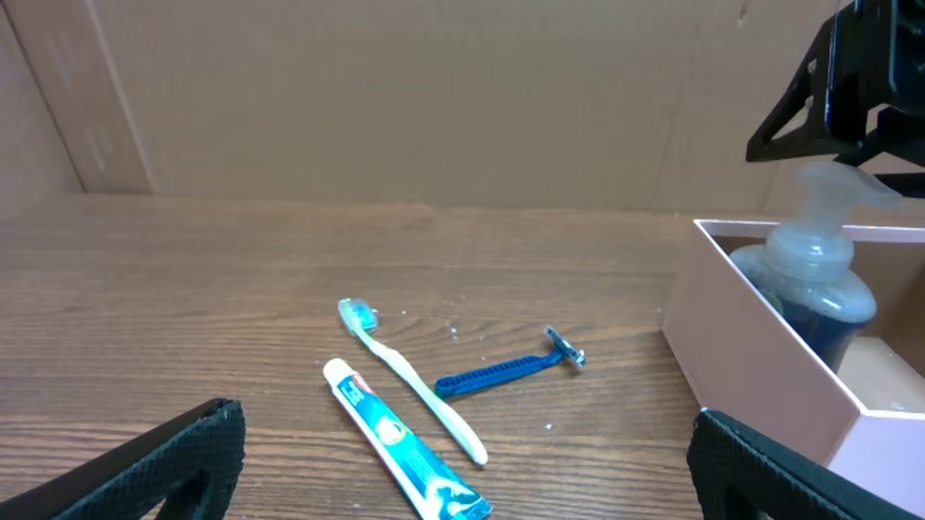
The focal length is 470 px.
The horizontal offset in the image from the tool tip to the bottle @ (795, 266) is 18.7 centimeters to the right.
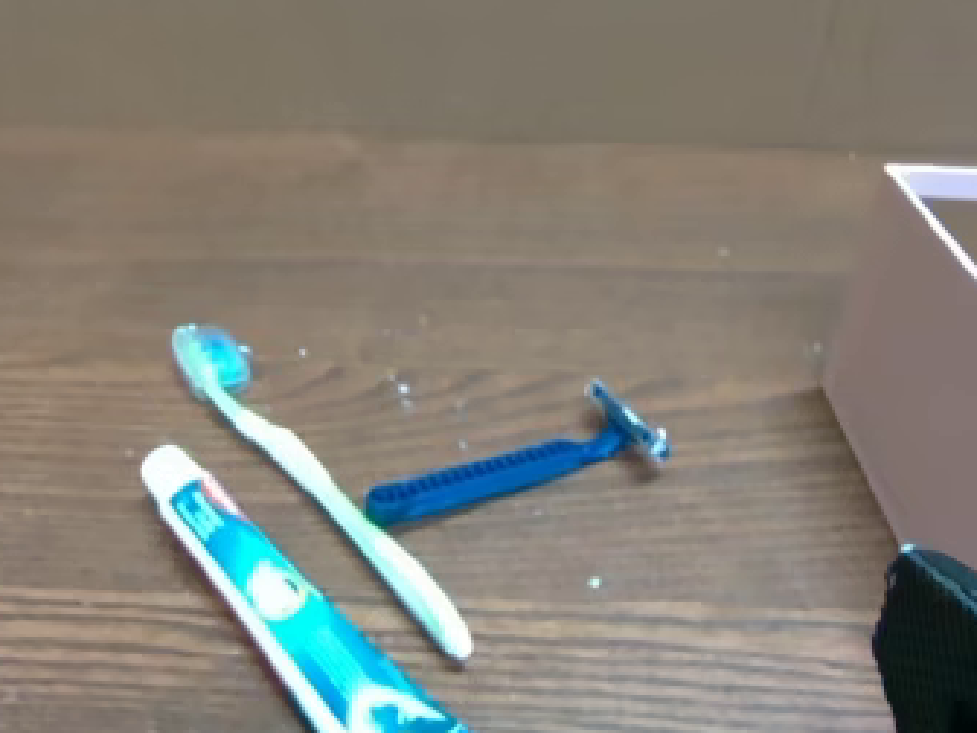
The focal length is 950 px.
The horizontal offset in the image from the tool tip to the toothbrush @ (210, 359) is 8.7 centimeters to the left.
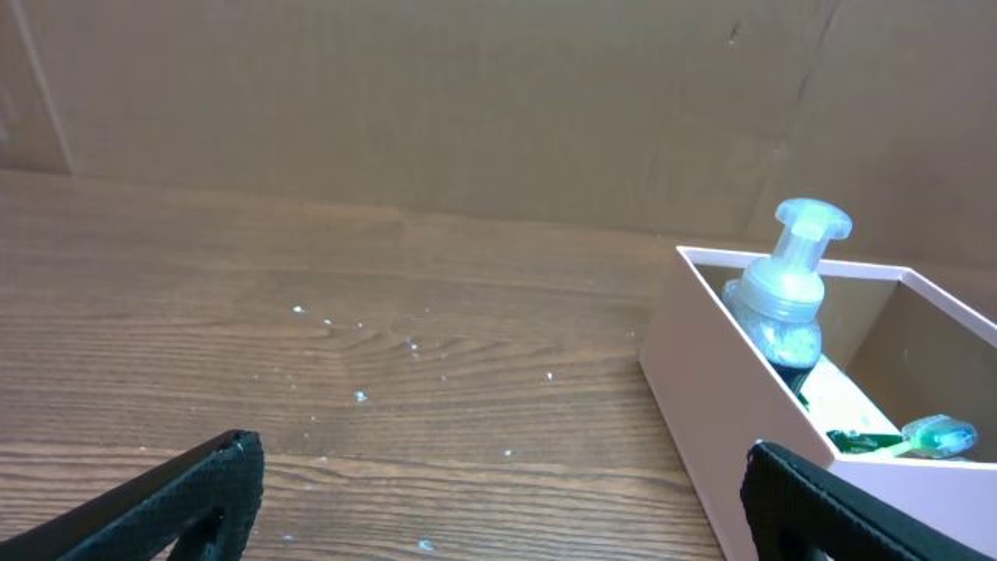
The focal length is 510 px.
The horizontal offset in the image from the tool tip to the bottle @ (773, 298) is 15.0 centimeters to the right.
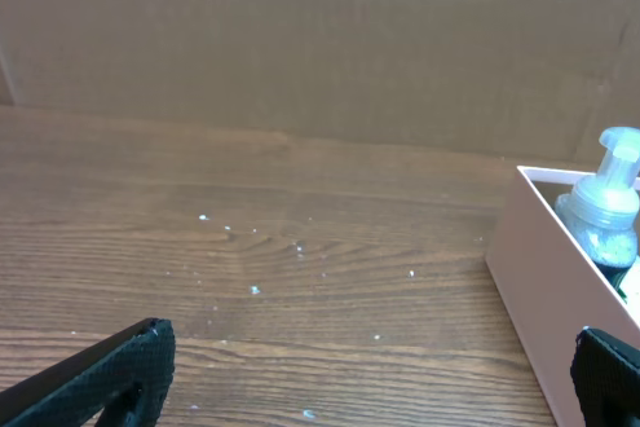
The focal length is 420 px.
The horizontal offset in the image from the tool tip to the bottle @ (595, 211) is 14.9 centimeters to the right.
